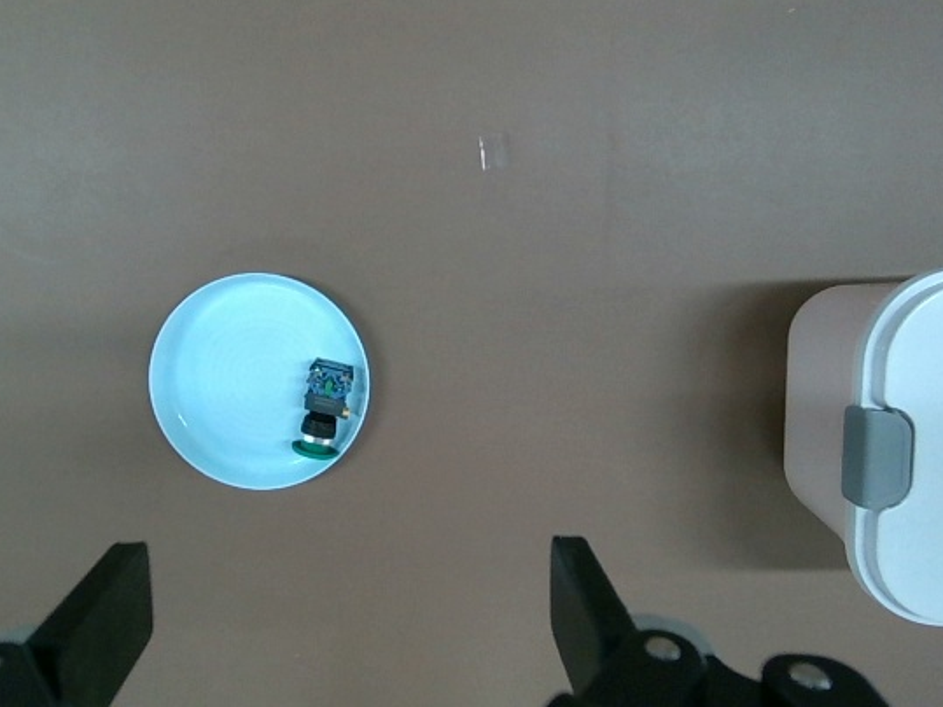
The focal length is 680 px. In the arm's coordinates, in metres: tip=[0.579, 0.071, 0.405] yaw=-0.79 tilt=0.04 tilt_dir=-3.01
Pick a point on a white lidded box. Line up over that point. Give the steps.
White lidded box: pixel (898, 461)
Going straight down, the gripper lands at: (396, 311)
Gap right in the image ≈ 0.321 m
Gap up in the image ≈ -0.082 m
Image right, in the arm's axes = (cos(yaw), sin(yaw)) = (cos(-0.79), sin(-0.79)) = (0.704, -0.710)
Image up, in the arm's axes = (-sin(yaw), cos(yaw)) = (0.710, 0.704)
Move = gap right * image right + gap up * image up = 0.321 * (0.704, -0.710) + (-0.082) * (0.710, 0.704) = (0.168, -0.286) m
New position = tip + move = (0.579, 0.071) + (0.168, -0.286) = (0.747, -0.215) m
Distance to move = sqrt(0.168^2 + (-0.286)^2) = 0.332 m
Lined up already (within 0.02 m)? 0.332 >= 0.02, so no
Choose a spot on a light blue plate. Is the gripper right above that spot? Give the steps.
Light blue plate: pixel (226, 392)
Going straight down, the gripper lands at: (396, 311)
Gap right in the image ≈ -0.148 m
Gap up in the image ≈ -0.069 m
Image right, in the arm's axes = (cos(yaw), sin(yaw)) = (cos(-0.79), sin(-0.79)) = (0.704, -0.710)
Image up, in the arm's axes = (-sin(yaw), cos(yaw)) = (0.710, 0.704)
Move = gap right * image right + gap up * image up = -0.148 * (0.704, -0.710) + (-0.069) * (0.710, 0.704) = (-0.153, 0.057) m
New position = tip + move = (0.579, 0.071) + (-0.153, 0.057) = (0.426, 0.128) m
Distance to move = sqrt((-0.153)^2 + 0.057^2) = 0.163 m
Lined up (within 0.02 m)? 0.163 >= 0.02, so no
